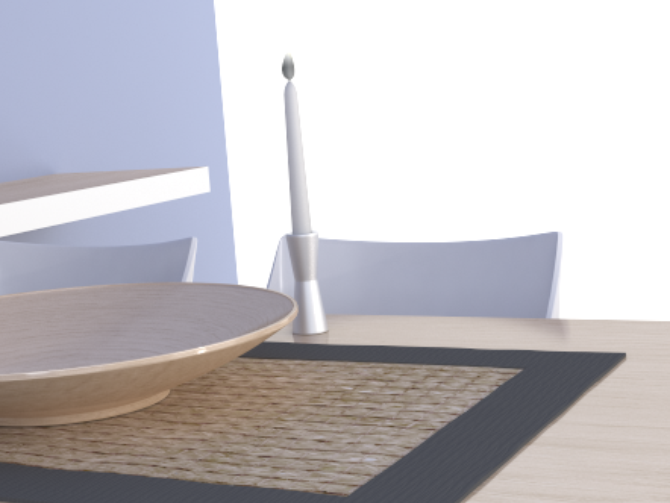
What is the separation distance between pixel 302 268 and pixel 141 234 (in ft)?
7.12

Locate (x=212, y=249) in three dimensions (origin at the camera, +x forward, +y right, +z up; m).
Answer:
(4.12, -0.37, 0.01)

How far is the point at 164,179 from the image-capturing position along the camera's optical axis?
9.97 ft

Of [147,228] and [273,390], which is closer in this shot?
[273,390]

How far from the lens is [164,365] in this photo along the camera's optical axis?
118cm

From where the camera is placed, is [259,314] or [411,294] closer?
[259,314]

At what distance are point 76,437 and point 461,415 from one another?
0.35 meters

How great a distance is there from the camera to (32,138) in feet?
10.9

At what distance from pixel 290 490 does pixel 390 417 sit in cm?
22

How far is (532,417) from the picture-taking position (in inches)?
47.6

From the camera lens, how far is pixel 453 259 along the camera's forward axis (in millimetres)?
2022

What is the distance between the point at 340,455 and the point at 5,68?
233cm

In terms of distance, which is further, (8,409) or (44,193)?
(44,193)

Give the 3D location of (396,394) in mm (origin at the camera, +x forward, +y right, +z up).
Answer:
(1329, 57, -137)

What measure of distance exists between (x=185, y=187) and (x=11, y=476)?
2.04 metres

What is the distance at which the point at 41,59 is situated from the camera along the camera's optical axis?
132 inches

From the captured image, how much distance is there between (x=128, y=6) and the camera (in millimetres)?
3717

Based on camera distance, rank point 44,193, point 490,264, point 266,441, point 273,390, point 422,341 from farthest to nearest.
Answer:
1. point 44,193
2. point 490,264
3. point 422,341
4. point 273,390
5. point 266,441

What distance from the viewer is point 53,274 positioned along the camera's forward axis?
233 cm

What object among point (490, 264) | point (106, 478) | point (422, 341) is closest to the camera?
point (106, 478)

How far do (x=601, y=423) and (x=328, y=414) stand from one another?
0.79 feet

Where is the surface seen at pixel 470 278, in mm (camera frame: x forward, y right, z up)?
(2004, 194, -37)

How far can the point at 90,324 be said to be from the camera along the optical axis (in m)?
1.55
